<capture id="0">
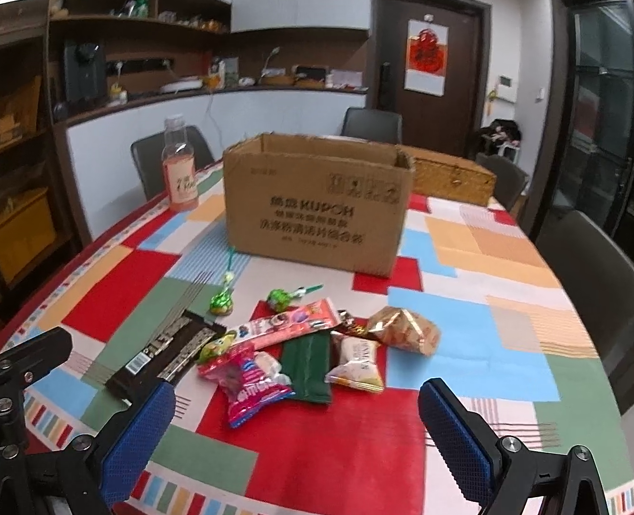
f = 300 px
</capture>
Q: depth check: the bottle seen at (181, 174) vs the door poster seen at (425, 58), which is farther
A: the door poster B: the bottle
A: A
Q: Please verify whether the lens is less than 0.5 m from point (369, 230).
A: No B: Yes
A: B
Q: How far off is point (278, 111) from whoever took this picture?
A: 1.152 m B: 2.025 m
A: B
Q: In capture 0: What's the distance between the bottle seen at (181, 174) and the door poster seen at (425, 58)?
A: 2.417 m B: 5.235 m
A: A
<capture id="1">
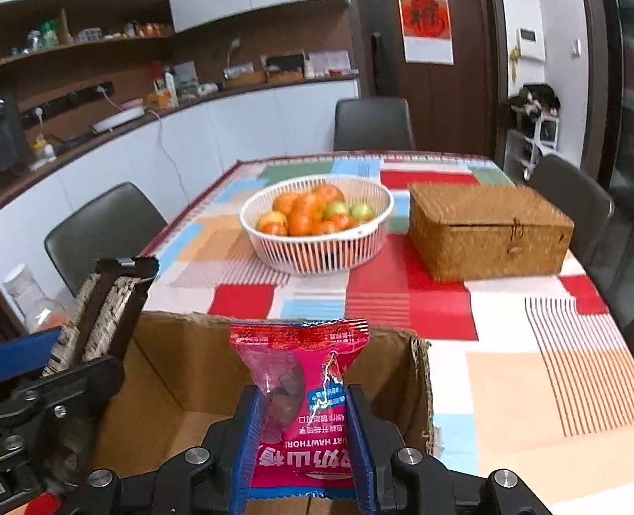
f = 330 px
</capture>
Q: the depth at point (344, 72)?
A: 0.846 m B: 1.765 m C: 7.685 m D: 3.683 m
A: B
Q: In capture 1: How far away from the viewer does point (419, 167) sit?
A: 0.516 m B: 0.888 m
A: B
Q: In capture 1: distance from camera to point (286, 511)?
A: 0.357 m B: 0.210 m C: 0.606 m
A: B
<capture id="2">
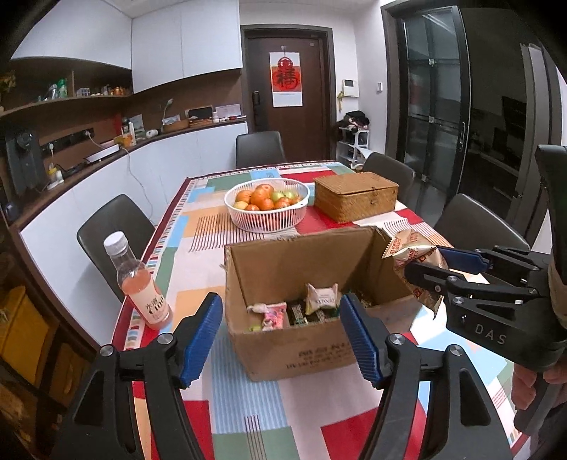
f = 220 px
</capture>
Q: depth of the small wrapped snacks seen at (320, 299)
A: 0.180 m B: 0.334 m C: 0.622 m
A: B
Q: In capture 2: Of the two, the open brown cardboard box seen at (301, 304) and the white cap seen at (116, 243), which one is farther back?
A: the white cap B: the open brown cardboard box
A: B
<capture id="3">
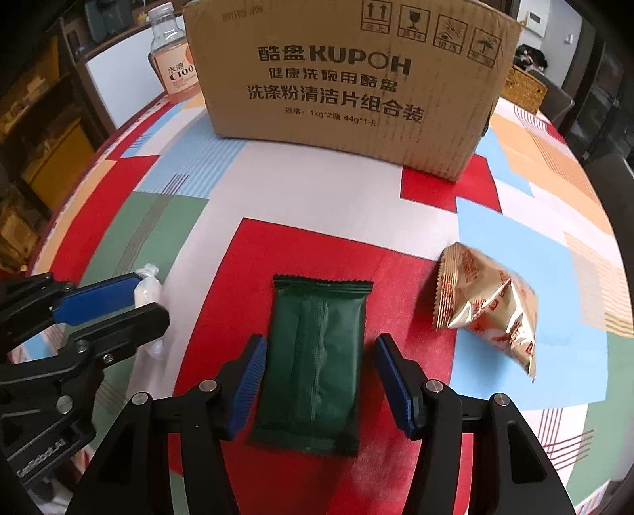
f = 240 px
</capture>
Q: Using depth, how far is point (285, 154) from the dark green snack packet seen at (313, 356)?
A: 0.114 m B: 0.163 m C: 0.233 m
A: B
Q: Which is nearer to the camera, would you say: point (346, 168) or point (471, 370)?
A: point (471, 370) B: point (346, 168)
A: A
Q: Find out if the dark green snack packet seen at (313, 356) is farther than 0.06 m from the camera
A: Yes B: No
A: A
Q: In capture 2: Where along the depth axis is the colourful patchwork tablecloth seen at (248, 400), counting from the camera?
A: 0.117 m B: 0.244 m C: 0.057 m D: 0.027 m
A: B
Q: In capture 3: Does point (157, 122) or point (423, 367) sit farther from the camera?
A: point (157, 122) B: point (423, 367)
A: A
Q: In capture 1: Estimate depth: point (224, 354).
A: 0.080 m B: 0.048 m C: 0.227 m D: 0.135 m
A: C
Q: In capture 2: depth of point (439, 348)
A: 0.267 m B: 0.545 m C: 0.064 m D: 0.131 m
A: A
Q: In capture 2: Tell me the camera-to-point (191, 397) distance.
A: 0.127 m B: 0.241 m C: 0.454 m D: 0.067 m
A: B
